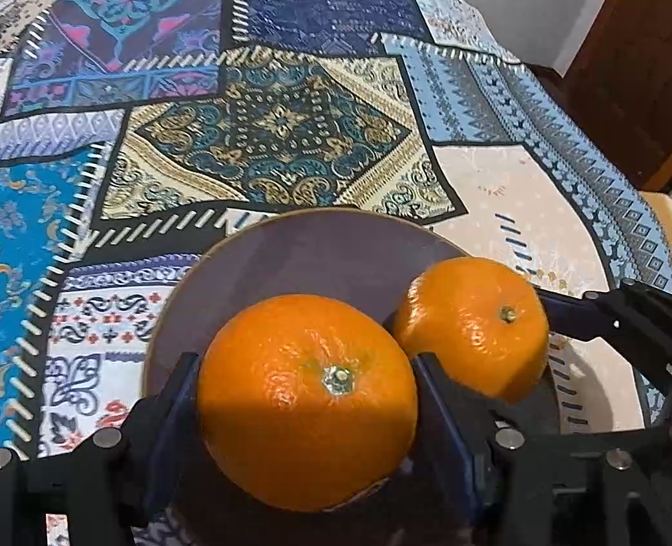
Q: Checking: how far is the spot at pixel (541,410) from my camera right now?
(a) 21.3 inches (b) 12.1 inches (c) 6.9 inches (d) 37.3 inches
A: (c) 6.9 inches
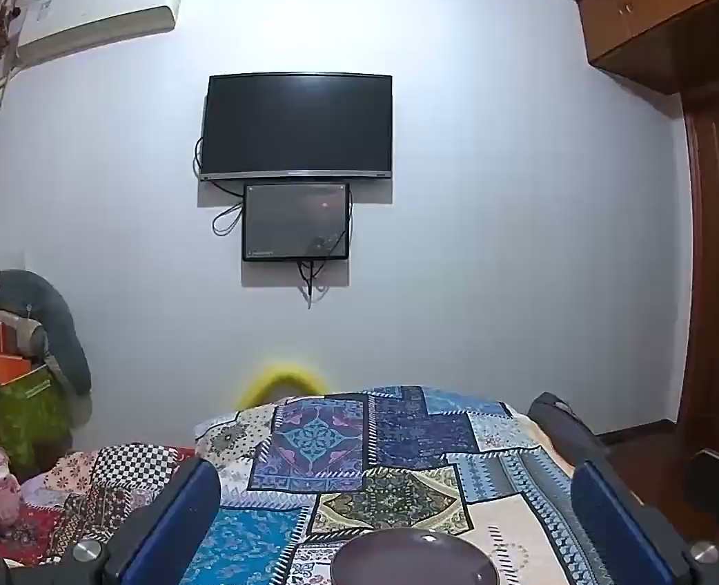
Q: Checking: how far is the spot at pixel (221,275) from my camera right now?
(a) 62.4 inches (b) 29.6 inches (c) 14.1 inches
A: (a) 62.4 inches
